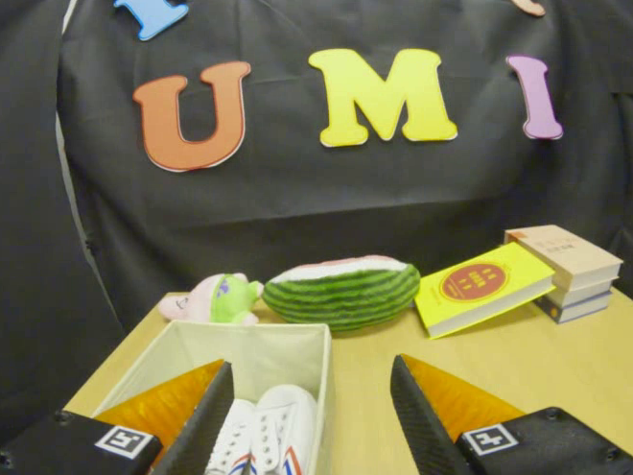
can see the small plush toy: Yes
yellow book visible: Yes
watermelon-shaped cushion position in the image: (344,290)
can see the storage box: Yes
